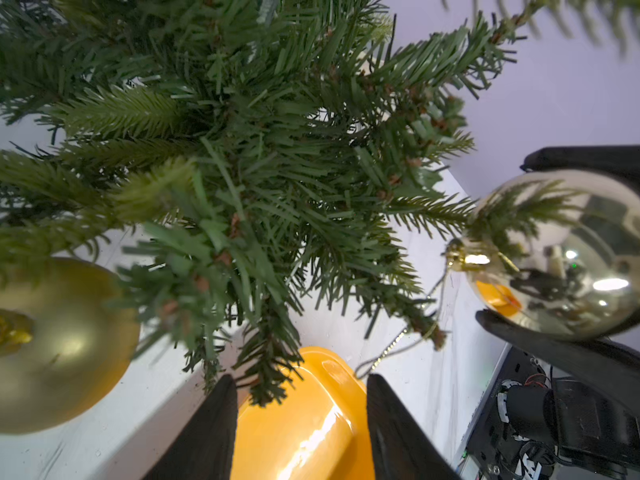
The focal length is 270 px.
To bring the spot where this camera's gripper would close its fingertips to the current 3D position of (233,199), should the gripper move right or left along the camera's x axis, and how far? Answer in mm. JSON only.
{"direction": "left", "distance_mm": 19}

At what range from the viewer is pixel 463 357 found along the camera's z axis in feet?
1.379

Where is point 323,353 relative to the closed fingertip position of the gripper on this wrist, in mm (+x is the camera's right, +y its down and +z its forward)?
(7, 54, 170)

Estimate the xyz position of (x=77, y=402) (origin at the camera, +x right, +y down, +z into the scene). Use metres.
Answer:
(-0.084, 0.052, 0.089)

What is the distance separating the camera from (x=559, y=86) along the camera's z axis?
1.437 feet

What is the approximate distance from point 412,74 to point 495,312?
0.324ft

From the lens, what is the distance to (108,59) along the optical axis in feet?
0.403

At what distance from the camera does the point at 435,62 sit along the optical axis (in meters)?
0.118

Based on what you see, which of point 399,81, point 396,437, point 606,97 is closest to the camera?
point 396,437

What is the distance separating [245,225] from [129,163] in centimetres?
9.8

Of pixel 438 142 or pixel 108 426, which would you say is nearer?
pixel 438 142

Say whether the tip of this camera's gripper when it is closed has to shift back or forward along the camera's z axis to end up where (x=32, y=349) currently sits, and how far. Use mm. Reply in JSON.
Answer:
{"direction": "back", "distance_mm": 19}

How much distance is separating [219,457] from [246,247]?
0.052 metres

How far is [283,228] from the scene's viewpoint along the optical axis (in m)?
0.092

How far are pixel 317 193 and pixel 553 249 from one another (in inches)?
3.12

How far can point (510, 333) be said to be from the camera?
0.345 feet

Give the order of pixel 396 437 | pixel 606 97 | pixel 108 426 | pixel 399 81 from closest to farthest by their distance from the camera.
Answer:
pixel 396 437 → pixel 399 81 → pixel 108 426 → pixel 606 97

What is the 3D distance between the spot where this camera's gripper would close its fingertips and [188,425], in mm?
40

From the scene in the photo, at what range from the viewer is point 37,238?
6.4 cm

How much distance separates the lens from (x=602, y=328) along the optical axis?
8.9cm

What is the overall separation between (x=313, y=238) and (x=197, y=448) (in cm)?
6.8

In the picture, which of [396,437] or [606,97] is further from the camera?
[606,97]

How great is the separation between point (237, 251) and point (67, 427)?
290mm

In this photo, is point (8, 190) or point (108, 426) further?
point (108, 426)

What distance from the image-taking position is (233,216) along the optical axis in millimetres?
73

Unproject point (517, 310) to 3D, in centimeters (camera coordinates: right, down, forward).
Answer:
(6.9, 2.3, 9.8)

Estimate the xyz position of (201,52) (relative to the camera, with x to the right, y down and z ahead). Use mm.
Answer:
(-45, -67, 99)
